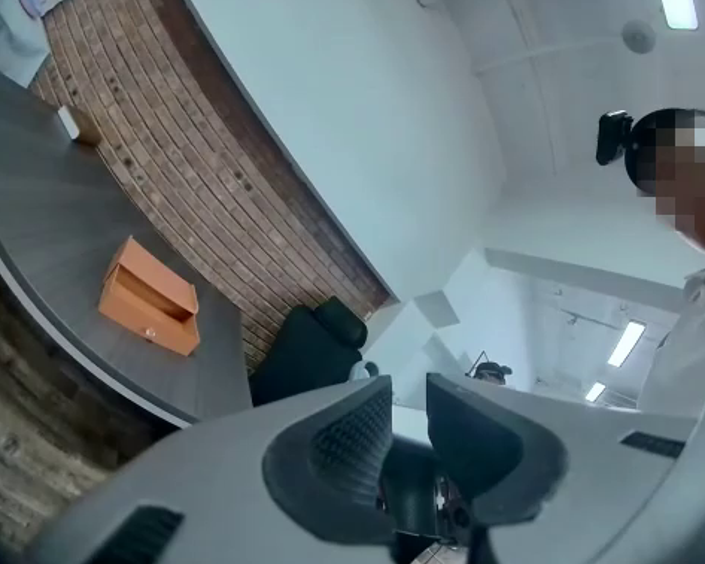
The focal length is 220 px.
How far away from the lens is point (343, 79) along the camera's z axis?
34.74 inches

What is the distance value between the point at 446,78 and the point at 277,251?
5.188 feet

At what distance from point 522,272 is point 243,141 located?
185.7cm

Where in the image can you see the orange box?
(148,297)

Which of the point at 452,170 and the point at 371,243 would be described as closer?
the point at 371,243

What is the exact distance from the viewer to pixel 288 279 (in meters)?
1.20

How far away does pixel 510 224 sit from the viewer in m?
1.41

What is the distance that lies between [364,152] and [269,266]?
0.75 meters

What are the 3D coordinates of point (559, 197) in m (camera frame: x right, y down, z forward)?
(1.577, -0.655, 1.210)

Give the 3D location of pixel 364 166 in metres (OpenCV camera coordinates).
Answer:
(0.044, -0.592, 1.078)

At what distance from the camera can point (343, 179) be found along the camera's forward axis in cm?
105.2

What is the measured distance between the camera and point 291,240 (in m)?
1.16

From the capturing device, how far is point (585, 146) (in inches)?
40.16

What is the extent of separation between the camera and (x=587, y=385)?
2.94m

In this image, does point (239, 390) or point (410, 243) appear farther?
point (410, 243)

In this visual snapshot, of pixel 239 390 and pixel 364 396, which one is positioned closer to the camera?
pixel 364 396

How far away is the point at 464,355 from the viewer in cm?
201.0

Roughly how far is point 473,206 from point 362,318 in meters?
1.22
